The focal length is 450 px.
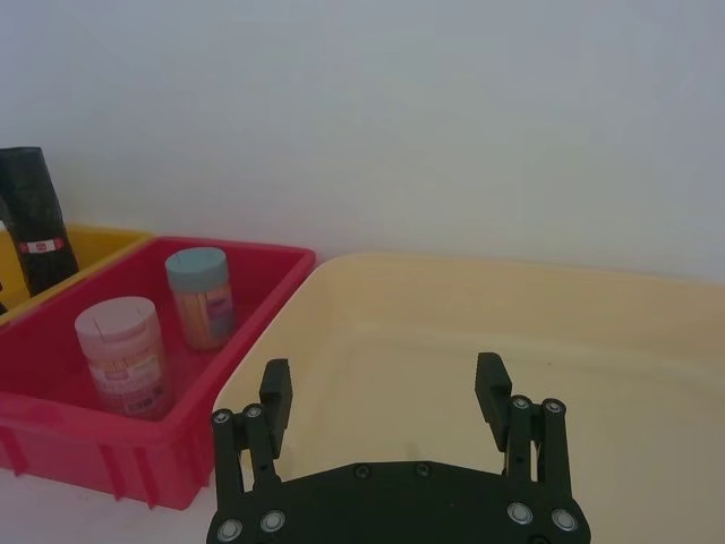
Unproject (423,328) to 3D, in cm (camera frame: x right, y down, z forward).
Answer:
(5.3, 5.1, 40.7)

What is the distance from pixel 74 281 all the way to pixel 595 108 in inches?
16.97

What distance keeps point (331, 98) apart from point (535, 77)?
0.523 feet

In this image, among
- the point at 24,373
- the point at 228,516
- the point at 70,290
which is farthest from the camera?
the point at 70,290

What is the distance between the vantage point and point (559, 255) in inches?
14.92

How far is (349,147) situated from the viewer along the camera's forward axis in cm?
38.6

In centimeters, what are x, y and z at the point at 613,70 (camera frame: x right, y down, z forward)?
(17.2, -13.9, 30.4)

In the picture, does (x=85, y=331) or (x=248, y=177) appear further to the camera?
(x=248, y=177)

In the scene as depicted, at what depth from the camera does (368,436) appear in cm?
30.8

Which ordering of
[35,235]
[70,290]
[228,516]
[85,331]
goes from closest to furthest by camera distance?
[228,516] → [85,331] → [70,290] → [35,235]

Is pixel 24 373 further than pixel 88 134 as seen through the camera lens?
No

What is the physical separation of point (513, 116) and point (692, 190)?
0.14 metres

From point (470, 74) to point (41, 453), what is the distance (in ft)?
1.24

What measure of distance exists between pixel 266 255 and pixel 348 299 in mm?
93

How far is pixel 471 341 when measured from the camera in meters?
0.40

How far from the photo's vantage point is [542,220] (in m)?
0.37

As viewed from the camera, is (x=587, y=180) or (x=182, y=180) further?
(x=182, y=180)

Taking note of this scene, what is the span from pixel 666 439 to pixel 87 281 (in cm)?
45.4

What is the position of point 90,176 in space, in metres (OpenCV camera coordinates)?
(-0.285, -0.099, 0.458)

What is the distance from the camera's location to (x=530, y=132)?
33.9cm

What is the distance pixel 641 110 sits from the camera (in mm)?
311

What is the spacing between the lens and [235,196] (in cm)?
43.4

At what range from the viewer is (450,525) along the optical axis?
0.10 metres
